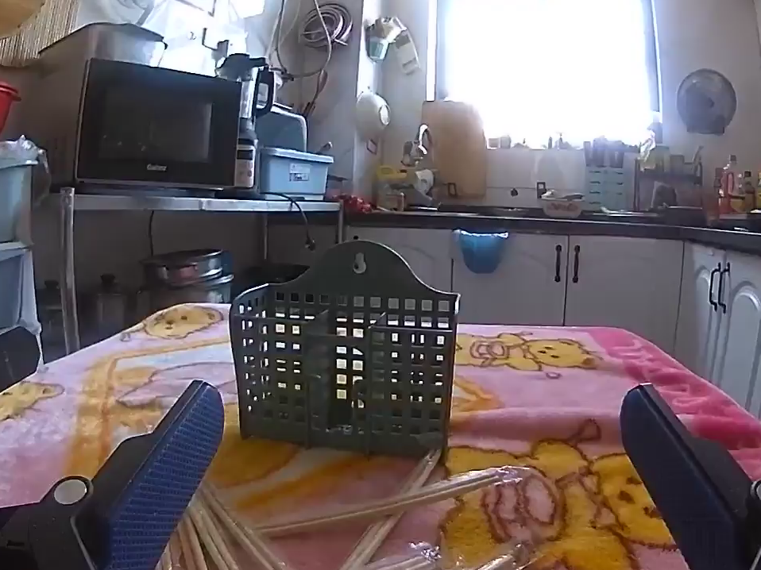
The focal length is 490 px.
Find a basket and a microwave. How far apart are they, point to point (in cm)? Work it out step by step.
Basket: at (341, 353), depth: about 35.5 cm
Microwave: at (111, 124), depth: about 82.2 cm
Offset across the image: about 66.6 cm
Depth offset = 82.2 - 35.5 = 46.7 cm
Straight-line distance = sqrt(offset across the image^2 + depth offset^2) = sqrt(66.6^2 + 46.7^2) = 81.3 cm
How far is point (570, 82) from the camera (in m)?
2.202
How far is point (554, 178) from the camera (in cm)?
214.7
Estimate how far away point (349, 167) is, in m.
2.122
